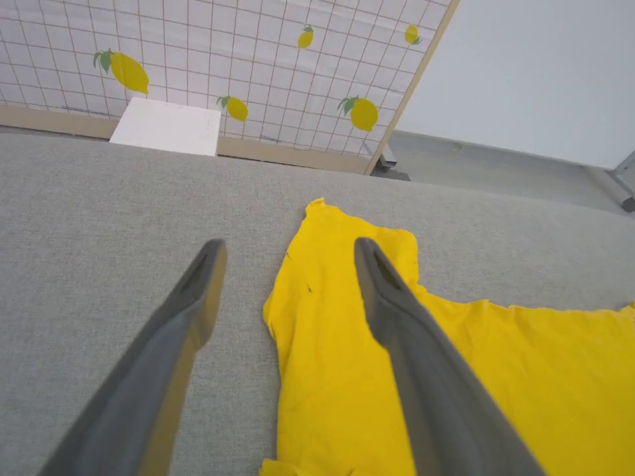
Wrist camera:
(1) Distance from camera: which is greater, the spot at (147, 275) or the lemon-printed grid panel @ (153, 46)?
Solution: The lemon-printed grid panel @ (153, 46)
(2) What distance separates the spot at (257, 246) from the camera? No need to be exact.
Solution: 0.29 meters
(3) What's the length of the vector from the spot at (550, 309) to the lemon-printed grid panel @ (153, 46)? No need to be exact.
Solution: 0.85 meters
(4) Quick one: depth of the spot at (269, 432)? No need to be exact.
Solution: 0.20 meters
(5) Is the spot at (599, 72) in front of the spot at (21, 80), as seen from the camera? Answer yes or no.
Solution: No
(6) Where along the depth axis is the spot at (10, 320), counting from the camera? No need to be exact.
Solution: 0.19 meters
